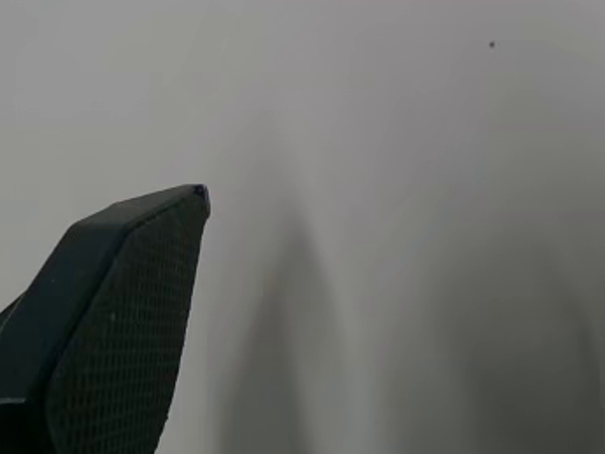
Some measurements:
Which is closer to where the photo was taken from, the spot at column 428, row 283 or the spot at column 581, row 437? spot at column 581, row 437
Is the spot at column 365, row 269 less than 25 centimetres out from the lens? yes
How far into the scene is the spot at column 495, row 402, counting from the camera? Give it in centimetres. 11.5
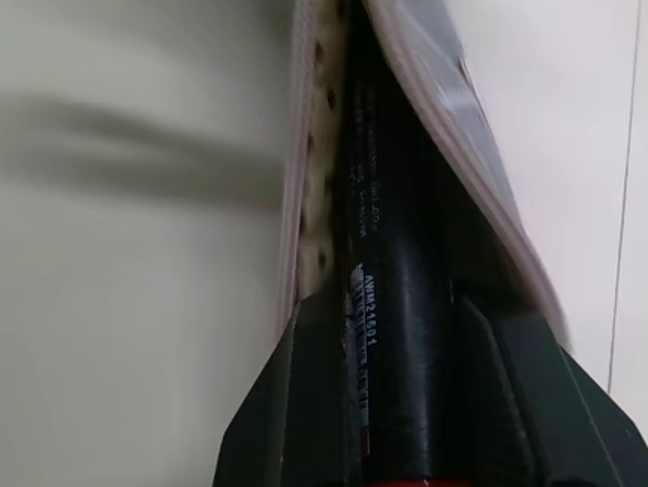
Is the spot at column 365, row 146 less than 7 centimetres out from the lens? no
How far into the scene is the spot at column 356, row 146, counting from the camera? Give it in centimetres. 10.1
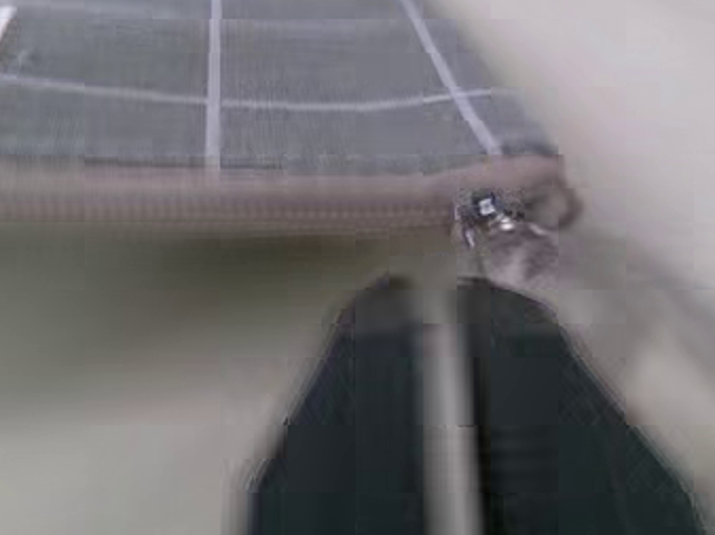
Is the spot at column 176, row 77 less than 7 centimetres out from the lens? no
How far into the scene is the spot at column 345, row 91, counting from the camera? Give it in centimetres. 14.1
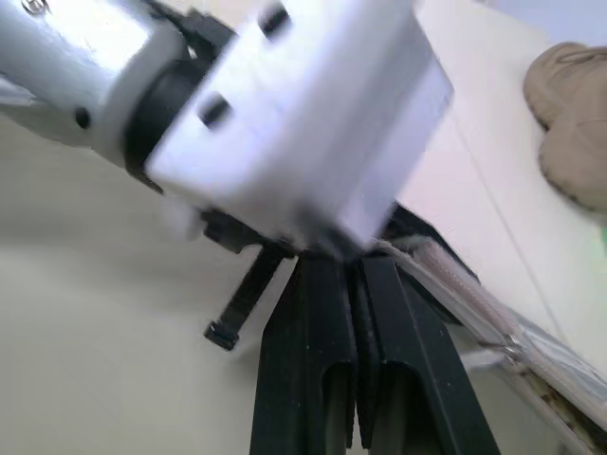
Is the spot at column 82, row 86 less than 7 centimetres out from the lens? no
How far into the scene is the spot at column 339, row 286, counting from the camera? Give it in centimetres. 7.0
